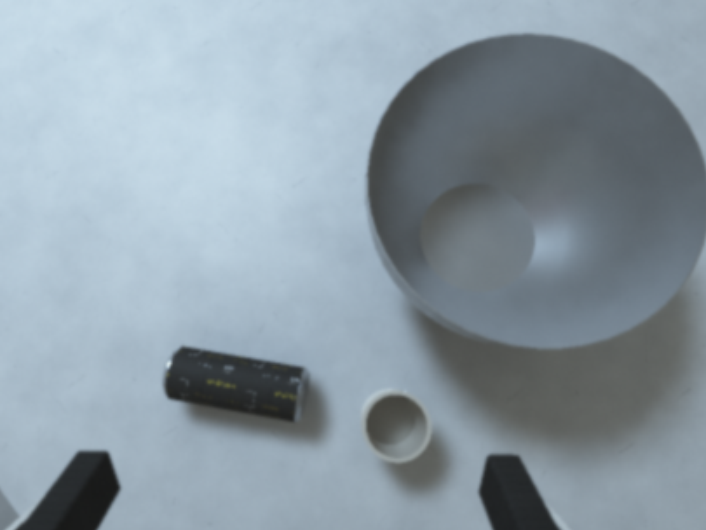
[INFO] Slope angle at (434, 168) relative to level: 46 deg
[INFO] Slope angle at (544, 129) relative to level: 58 deg
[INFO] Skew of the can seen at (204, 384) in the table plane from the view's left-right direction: 9 deg
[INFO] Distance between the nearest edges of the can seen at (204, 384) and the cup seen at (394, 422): 5.6 cm
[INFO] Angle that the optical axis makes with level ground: 75 deg
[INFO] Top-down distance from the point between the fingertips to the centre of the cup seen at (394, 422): 6.3 cm
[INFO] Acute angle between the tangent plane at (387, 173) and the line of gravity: 27 deg
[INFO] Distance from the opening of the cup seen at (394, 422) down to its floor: 5.4 cm
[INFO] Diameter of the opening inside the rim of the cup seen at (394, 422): 5.4 cm
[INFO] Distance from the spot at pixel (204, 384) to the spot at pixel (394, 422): 19.1 cm
